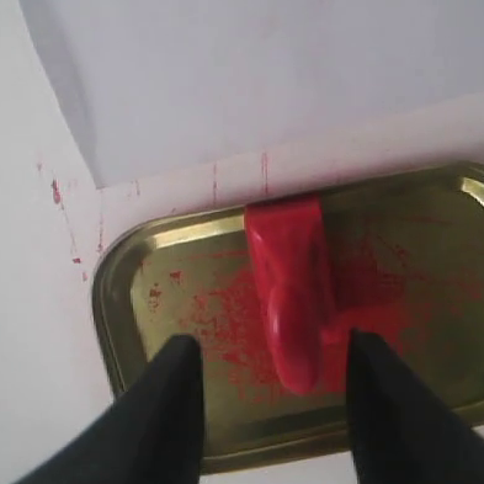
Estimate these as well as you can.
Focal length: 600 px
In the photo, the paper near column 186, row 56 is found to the left of the gripper.
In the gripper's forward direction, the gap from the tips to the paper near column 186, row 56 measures 8 cm.
